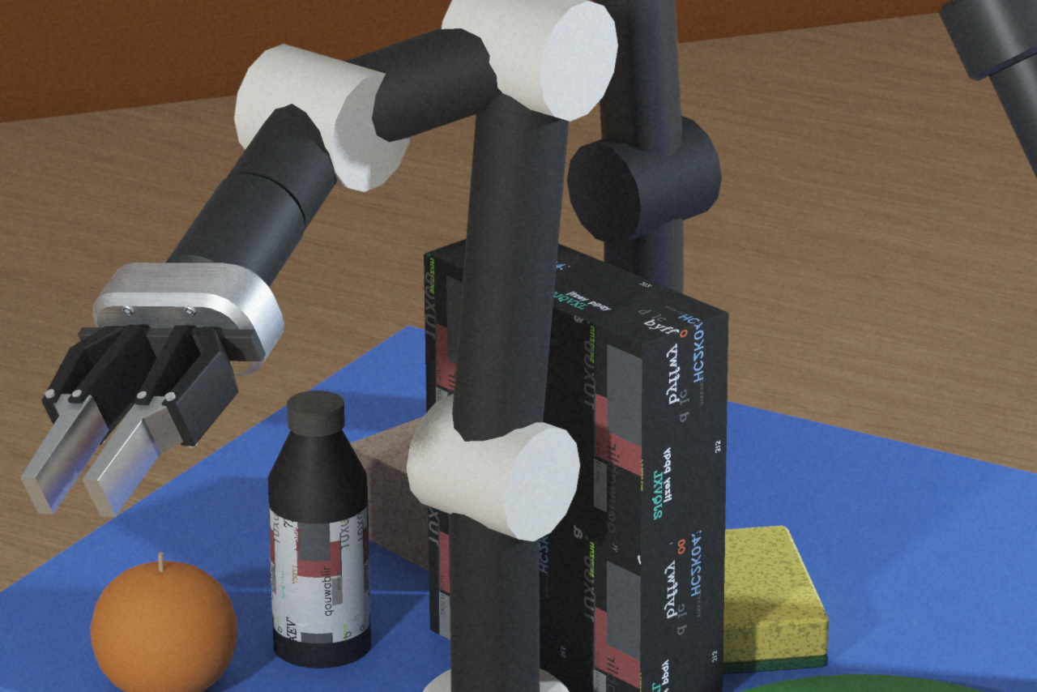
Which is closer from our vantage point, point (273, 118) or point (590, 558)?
point (273, 118)

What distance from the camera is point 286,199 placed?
1.970 meters

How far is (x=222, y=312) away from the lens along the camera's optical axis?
1901 mm

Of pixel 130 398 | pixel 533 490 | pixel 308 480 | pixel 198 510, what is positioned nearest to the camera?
pixel 130 398

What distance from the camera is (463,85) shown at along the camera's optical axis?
2011mm

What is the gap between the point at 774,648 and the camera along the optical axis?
7.331 ft

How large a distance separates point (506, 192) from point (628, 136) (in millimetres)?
394

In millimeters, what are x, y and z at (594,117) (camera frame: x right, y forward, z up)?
(94, 5228, 283)

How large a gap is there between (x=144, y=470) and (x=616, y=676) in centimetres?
39.1

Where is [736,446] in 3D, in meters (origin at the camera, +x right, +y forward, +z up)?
(0.129, 2.496, -0.060)

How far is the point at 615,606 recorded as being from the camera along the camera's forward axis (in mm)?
2159

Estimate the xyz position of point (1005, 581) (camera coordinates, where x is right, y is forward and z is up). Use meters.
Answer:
(0.270, 2.334, -0.130)

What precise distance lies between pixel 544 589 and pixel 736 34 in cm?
335.2

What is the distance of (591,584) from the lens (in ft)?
7.114

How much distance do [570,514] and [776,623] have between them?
0.462ft

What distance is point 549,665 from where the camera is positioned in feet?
7.263

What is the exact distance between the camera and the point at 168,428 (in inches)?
73.79

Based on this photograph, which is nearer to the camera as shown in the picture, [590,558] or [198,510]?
[590,558]

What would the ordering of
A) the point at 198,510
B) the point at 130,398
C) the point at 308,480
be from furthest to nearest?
the point at 198,510
the point at 308,480
the point at 130,398

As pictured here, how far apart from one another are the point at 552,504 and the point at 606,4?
41.0 cm

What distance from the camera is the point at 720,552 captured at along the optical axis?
2.174 m

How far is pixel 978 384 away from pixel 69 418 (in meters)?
2.697

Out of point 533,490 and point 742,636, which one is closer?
point 533,490
